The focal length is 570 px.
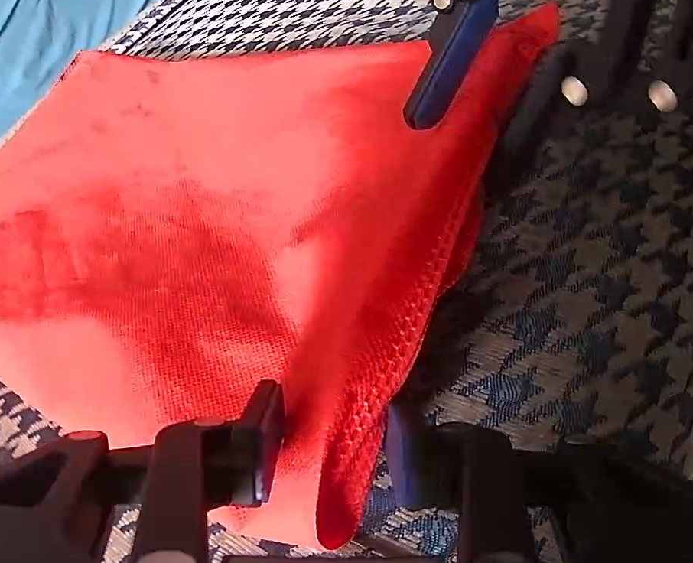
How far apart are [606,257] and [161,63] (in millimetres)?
327

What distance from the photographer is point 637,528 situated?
0.206 feet

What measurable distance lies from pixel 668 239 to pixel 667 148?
0.052 meters

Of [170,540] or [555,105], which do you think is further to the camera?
[555,105]

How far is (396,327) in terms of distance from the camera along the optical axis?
164mm

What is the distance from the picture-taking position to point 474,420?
0.555 ft

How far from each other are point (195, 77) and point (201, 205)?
125mm

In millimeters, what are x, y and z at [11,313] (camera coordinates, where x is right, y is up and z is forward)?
(-169, -17, 253)

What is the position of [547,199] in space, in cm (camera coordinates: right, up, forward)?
(7.9, 3.2, 21.2)

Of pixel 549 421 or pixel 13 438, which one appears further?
pixel 13 438

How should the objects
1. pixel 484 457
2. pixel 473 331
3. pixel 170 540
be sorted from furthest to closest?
1. pixel 473 331
2. pixel 484 457
3. pixel 170 540

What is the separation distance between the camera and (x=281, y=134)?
0.918ft

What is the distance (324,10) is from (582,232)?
0.301m

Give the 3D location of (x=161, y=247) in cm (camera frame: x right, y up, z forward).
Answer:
(-8.6, 1.6, 25.7)

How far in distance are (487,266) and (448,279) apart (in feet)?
0.054

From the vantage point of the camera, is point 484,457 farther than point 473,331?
No

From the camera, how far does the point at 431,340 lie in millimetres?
192

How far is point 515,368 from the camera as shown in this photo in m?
0.176

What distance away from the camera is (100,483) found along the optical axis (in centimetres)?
8.1

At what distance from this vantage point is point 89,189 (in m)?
0.308

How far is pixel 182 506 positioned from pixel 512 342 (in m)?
0.135

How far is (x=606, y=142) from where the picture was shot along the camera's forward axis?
0.727 ft

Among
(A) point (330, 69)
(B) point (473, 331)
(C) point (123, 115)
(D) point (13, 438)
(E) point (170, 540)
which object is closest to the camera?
(E) point (170, 540)
